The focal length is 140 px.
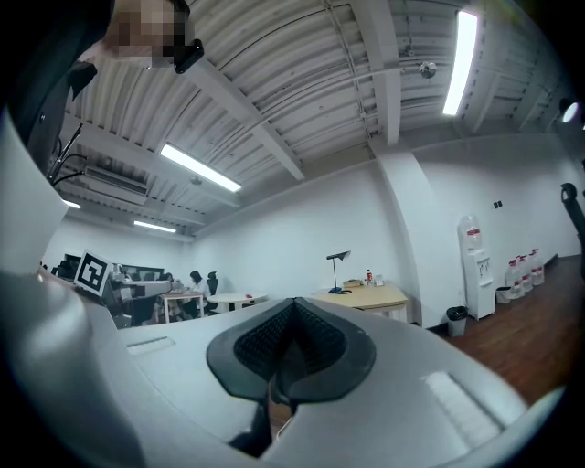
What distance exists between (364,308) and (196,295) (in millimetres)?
2885

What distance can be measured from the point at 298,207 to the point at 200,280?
108.87 inches

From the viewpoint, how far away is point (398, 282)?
1599mm

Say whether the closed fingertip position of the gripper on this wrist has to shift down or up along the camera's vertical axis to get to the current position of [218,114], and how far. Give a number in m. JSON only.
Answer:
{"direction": "up", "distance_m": 1.601}

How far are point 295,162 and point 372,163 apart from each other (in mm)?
1334

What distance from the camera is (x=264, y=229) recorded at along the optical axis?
289.4 centimetres

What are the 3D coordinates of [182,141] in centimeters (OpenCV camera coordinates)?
(-177.1, -139.6, 159.6)

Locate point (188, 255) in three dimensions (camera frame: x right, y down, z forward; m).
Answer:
(-4.088, 1.004, 4.528)

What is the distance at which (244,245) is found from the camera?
310.4 cm

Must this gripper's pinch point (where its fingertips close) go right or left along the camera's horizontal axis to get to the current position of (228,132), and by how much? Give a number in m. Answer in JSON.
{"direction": "left", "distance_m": 0.973}

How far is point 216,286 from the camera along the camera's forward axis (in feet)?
9.498

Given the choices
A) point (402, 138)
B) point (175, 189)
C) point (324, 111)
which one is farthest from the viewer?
point (175, 189)

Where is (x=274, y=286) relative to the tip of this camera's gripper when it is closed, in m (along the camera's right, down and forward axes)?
(-0.377, 1.047, 2.425)

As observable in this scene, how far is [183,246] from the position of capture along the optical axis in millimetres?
4808

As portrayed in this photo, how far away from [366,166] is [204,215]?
4.694 meters

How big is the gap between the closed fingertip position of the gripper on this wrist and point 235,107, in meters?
1.825

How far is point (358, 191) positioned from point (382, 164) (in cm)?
57.3

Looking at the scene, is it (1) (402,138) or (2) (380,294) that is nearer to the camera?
(2) (380,294)

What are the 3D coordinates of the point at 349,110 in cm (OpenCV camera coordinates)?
(78.8, -171.3, 153.3)

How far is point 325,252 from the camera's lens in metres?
2.204

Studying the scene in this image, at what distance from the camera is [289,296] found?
2353 millimetres

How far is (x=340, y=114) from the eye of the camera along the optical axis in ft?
5.300

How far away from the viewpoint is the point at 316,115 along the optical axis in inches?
64.65

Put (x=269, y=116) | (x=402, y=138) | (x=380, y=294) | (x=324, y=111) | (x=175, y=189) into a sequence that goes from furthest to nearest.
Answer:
(x=175, y=189), (x=402, y=138), (x=324, y=111), (x=269, y=116), (x=380, y=294)

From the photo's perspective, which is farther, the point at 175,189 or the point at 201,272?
the point at 201,272

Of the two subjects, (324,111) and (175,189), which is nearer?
(324,111)

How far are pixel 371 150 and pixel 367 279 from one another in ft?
7.033
